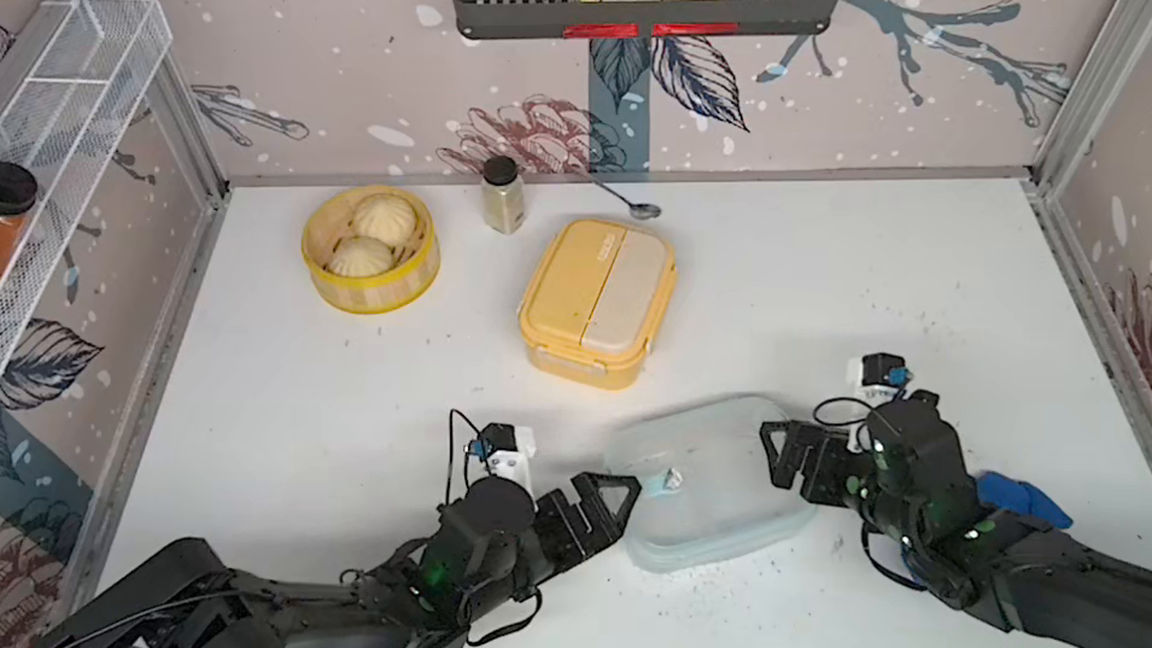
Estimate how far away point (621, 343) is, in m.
0.964
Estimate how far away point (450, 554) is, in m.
0.669
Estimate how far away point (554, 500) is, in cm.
76.7
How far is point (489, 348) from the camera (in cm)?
107.1
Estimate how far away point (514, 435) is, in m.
0.828
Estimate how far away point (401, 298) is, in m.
1.089
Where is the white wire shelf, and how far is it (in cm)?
(13, 180), 68.0 cm
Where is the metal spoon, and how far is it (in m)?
(642, 209), 1.184 m
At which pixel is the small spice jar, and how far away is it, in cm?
(502, 186), 111.2 cm
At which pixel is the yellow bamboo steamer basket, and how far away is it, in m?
(366, 249), 1.080 m
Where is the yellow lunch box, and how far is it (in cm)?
(592, 308), 98.9 cm
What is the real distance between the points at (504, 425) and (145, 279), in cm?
61.3
